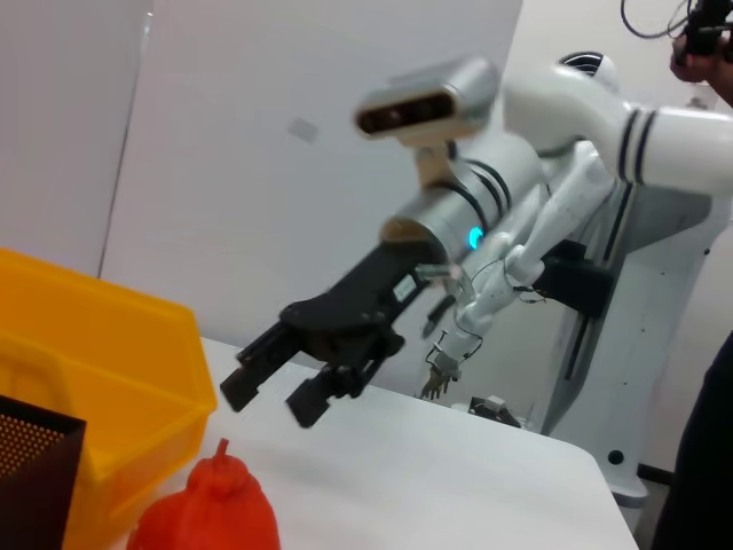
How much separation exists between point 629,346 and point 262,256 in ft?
4.699

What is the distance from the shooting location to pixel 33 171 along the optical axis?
0.659 meters

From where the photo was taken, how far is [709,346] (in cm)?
273.2

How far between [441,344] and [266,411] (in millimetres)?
1491

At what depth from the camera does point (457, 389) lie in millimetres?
2615

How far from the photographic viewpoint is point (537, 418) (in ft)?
6.948

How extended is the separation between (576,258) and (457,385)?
82.5 cm

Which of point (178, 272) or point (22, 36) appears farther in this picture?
point (178, 272)

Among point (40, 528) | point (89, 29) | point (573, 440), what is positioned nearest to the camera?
point (40, 528)

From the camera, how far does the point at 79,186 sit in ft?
2.460

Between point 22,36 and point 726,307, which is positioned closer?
point 22,36

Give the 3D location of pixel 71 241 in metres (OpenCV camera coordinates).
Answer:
(-0.311, -0.040, 0.762)

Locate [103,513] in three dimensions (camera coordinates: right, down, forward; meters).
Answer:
(-0.136, 0.126, 0.376)

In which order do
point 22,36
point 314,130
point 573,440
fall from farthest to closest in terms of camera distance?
point 573,440, point 314,130, point 22,36

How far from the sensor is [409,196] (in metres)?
0.804

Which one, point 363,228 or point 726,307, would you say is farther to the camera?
point 726,307

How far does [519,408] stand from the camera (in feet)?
8.566

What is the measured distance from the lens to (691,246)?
1902mm

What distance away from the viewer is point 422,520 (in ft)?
1.729

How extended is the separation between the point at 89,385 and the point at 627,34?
92.87 inches

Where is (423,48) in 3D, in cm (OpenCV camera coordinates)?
(7.1, -25.3, 77.5)

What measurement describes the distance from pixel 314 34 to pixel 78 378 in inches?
18.28

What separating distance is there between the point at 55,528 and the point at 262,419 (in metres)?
0.330
